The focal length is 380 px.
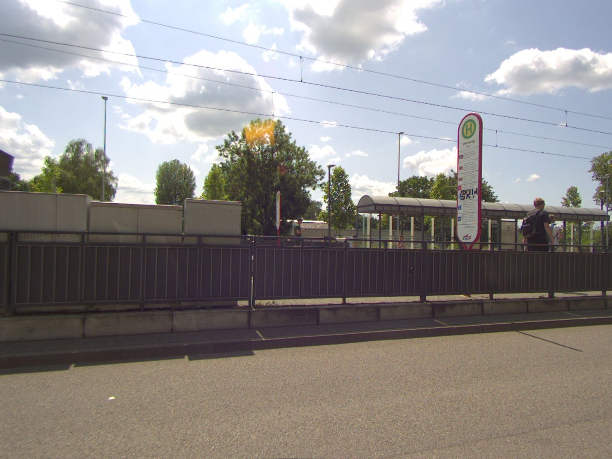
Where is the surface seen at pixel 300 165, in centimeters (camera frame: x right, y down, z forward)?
(-86, -834, 5148)

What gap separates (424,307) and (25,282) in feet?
18.0

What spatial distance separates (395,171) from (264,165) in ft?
56.0

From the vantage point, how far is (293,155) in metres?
50.7

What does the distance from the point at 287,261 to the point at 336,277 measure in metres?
0.78

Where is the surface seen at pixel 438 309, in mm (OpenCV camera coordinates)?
(2138, 1238, 6148)

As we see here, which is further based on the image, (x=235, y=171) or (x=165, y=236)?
(x=235, y=171)

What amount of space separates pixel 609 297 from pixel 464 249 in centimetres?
356

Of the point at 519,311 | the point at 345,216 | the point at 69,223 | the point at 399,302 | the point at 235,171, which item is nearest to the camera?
the point at 69,223

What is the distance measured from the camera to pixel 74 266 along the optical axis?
4.41m

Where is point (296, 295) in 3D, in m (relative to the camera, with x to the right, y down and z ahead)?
(-0.14, 0.92, 5.44)

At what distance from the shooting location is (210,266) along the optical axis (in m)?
5.01

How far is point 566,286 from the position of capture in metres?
7.44

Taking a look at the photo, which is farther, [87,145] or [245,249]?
[87,145]

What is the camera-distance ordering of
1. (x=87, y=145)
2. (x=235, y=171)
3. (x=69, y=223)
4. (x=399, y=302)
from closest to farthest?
(x=69, y=223) → (x=399, y=302) → (x=235, y=171) → (x=87, y=145)

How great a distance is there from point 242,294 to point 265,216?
1703 inches

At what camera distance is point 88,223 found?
4581 mm

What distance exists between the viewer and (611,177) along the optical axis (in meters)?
54.1

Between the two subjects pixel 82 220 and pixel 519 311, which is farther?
pixel 519 311

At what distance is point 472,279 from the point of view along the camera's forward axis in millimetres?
6579

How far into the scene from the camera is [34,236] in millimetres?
4322

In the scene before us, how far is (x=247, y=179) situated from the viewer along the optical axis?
1889 inches

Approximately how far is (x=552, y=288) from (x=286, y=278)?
5225 millimetres
